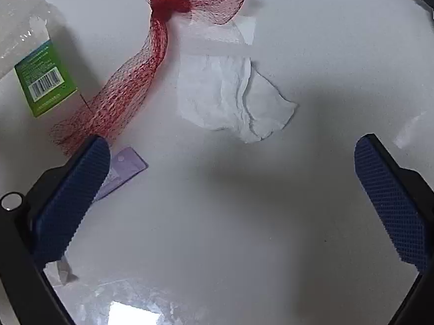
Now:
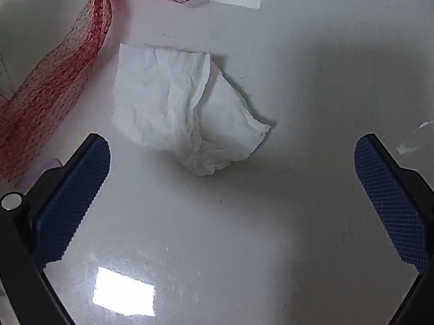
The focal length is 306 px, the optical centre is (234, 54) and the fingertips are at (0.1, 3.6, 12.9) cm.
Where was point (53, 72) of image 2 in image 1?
[130, 76]
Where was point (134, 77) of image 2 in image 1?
[193, 78]
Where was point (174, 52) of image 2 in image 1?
[224, 57]
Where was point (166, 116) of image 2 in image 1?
[220, 105]
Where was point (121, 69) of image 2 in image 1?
[182, 73]
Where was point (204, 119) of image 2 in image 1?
[249, 104]
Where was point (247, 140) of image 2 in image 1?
[281, 116]
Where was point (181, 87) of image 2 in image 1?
[231, 82]
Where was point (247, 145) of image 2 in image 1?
[282, 119]
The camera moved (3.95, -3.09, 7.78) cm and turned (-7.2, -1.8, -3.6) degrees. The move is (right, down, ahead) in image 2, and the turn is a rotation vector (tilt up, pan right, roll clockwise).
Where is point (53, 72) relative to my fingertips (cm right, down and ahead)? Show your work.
Same point in image 1: (130, 76)
Lens distortion: too large to triangulate
Depth by eye ≈ 19.2 cm
Right of the camera ≈ -13.1 cm
Down from the camera ≈ 1.3 cm
From the fingertips = (right, down, depth) − fingertips = (-13.1, 1.3, 19.2) − (0.1, 3.6, 12.9) = (-13.2, -2.3, 6.3) cm
Between the fingers? no
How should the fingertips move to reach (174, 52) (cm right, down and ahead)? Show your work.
Same point in image 1: (224, 57)
Lens distortion: small
Corrected for the turn = (224, 57) rotated by (7.2, 1.8, 3.6) degrees = (235, 18)
Parallax in x = 235 − 174 = 61 px
Pixels from centre = 235 − 234 = 1 px
Depth = (focal length × move right − pixels from centre × move ahead) ÷ parallax = (306 × 3.95 − 1 × 7.78) ÷ 61 = (1208.7 − 7.78) ÷ 61 = 1200.92 ÷ 61 = 19.7 cm
Right of the camera = (x − centre x) × depth ÷ focal length = (174 − 234) × 19.7 ÷ 306 = -3.9 cm
Down from the camera = (y − centre y) × depth ÷ focal length = (52 − 54) × 19.7 ÷ 306 = -0.1 cm
From the fingertips = (right, down, depth) − fingertips = (-3.9, -0.1, 19.7) − (0.1, 3.6, 12.9) = (-4.0, -3.7, 6.8) cm
Between the fingers? no
